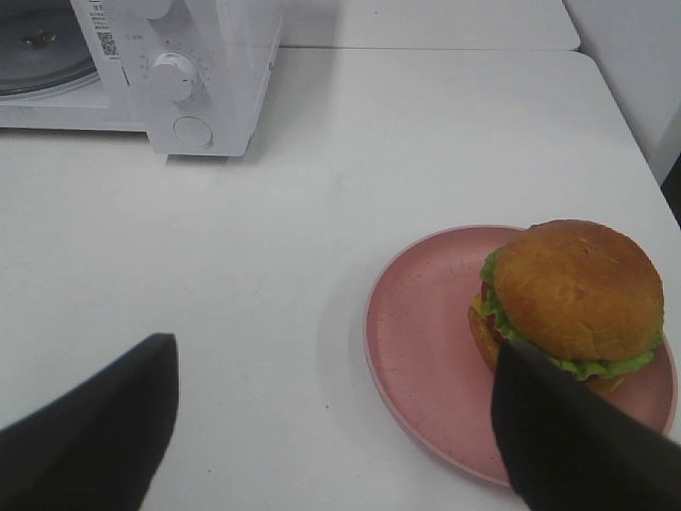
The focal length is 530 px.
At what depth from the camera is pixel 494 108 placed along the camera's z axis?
59.8cm

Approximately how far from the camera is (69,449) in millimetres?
68

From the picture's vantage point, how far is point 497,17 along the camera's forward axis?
735 mm

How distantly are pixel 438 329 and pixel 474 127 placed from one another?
0.881 ft

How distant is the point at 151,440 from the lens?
9.9 centimetres

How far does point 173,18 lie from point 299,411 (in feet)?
1.04

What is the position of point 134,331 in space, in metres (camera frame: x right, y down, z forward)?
(-0.158, 0.073, 0.412)

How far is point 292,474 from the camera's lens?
33.9 centimetres

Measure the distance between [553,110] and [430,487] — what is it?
1.420 ft

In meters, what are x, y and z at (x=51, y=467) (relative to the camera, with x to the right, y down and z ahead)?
(-0.034, 0.027, 0.063)

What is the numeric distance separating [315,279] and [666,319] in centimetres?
27.2

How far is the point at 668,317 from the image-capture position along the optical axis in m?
0.41

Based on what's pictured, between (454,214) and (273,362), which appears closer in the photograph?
(273,362)

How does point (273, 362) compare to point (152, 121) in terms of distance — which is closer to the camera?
point (273, 362)

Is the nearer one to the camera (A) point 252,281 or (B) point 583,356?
(B) point 583,356

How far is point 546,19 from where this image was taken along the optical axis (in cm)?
72.8

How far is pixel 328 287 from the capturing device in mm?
436
